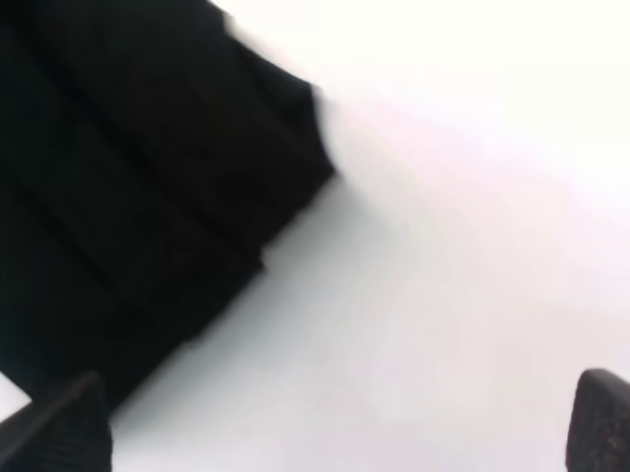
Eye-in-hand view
Estimate the distance from the camera to the spot at (35,321). I need it in centimetres.

Maybe 24.8 cm.

How far does the spot at (122,442) lie from the point of view of this shot? I need it in centimetres.

I'd say 26.1 cm.

Estimate depth: the spot at (149,164). I need it in centimetres.

The spot at (149,164) sits about 25.8 cm away.

depth from camera for the spot at (70,313)
I need it in centimetres.

Estimated at 25.0 cm.

Depth estimate for the spot at (99,316), please. I need it in centimetres.

Approximately 25.2 cm.

From where this photo was taken, how far away is the spot at (190,266)? I need it in centimetres.

Around 25.9 cm.

What's the range from the camera to the spot at (65,203)? I need it in centimetres.

Looks like 25.2 cm.

I need the actual distance from the spot at (35,321) to the spot at (149,164), not the on-screen one. I need it in centimetres.

Close to 8.0 cm.

